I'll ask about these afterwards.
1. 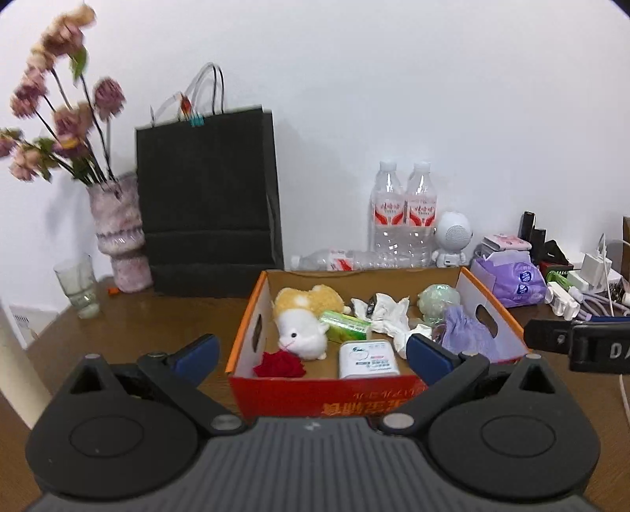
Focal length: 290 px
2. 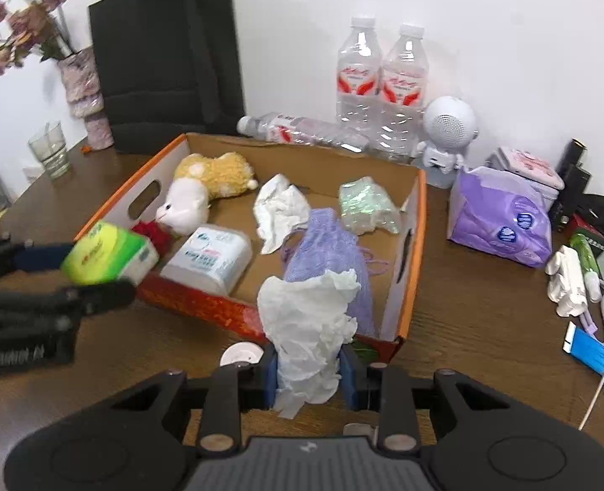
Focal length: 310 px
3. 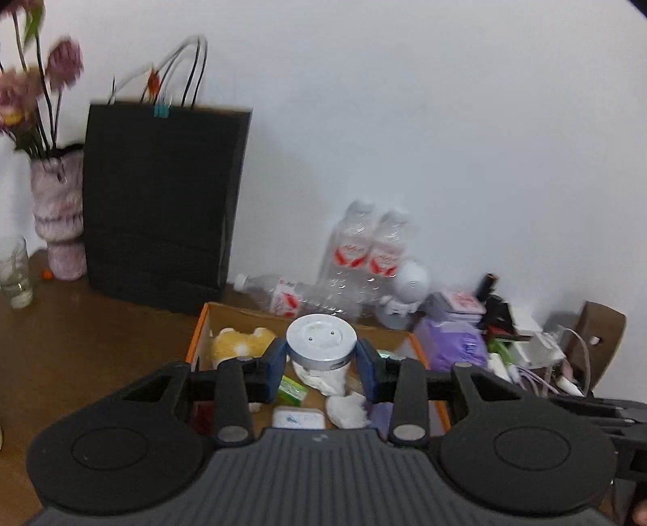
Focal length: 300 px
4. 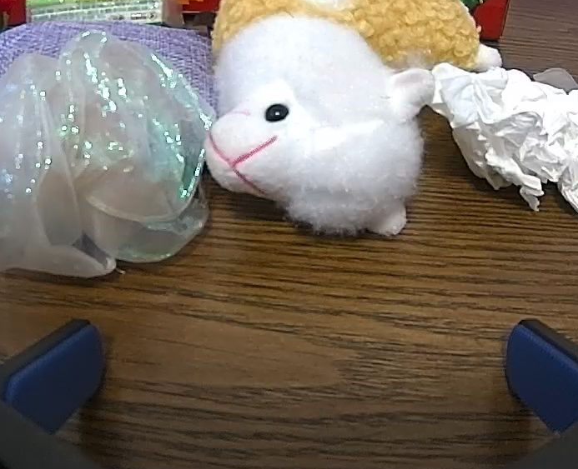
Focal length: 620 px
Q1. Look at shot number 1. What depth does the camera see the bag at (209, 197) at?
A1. 45.7 centimeters.

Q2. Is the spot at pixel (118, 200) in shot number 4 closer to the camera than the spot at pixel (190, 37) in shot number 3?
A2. Yes.

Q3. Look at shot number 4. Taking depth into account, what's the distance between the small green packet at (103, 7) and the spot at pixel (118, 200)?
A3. 12.9 centimeters.

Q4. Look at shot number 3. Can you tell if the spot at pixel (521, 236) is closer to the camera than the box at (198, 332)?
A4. No.

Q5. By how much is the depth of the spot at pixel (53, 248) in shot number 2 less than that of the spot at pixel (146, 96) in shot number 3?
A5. 15.7 centimeters.

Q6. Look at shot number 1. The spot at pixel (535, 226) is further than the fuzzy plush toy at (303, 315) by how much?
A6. 19.8 centimeters.

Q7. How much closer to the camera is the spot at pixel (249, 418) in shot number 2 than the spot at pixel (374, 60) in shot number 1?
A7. 23.2 centimeters.

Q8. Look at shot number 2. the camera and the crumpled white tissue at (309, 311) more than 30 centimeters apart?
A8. No.

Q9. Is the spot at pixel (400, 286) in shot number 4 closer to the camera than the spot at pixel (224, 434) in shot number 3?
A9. No.

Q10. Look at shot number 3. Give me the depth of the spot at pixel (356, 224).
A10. 50.1 centimeters.

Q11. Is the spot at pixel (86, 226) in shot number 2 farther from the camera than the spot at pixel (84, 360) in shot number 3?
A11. No.

